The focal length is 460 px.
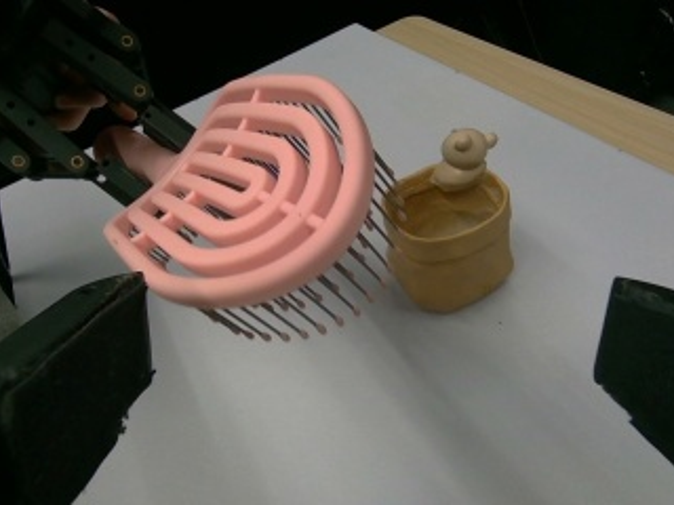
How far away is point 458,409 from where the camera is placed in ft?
0.898

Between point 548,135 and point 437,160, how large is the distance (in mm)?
103

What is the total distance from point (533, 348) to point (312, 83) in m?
0.234

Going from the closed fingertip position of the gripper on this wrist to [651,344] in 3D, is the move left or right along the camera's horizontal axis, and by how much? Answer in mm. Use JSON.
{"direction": "right", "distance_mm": 47}

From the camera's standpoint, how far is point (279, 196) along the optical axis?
0.367 ft

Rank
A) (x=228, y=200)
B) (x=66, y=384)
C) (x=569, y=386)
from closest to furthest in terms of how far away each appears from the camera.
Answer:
(x=66, y=384), (x=228, y=200), (x=569, y=386)

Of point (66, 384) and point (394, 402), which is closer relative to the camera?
point (66, 384)

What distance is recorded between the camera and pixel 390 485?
25.3 centimetres

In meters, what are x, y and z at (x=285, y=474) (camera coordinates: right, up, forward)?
(-0.030, -0.130, 0.266)

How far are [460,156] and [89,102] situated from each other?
0.207 metres

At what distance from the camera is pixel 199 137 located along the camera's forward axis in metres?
0.168

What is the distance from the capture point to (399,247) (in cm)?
28.2

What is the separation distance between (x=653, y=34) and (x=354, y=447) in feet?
4.996

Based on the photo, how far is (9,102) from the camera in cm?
18.6

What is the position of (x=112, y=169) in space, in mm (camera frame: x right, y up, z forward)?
(-96, 36, 194)

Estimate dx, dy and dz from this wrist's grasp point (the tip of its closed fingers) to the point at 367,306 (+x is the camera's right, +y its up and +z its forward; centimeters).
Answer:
(1.6, -3.2, 22.0)

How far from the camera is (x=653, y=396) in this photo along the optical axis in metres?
0.078

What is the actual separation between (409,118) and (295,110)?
1.207ft

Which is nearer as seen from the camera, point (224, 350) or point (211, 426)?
point (211, 426)

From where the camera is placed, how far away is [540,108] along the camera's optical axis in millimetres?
483

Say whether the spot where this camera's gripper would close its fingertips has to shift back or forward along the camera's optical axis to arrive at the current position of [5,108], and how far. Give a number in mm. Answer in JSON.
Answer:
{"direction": "forward", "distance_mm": 71}

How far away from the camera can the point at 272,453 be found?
275 mm

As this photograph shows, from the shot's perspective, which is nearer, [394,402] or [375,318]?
[394,402]

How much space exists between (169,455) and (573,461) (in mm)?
236

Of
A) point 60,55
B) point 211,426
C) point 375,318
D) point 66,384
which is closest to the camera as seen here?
point 66,384

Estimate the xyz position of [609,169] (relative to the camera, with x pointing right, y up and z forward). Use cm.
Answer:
(22.4, 6.8, 38.0)

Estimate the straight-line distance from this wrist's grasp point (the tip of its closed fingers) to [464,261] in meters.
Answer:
0.178
